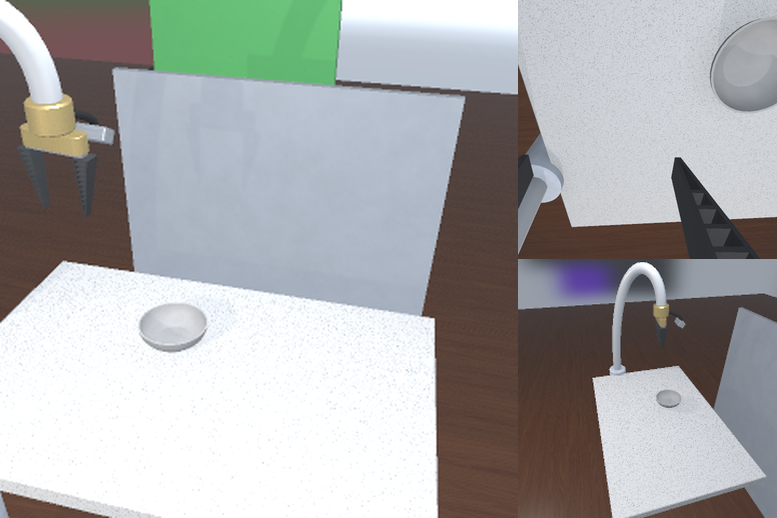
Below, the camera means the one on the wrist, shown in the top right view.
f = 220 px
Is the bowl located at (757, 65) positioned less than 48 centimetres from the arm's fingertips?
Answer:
Yes.
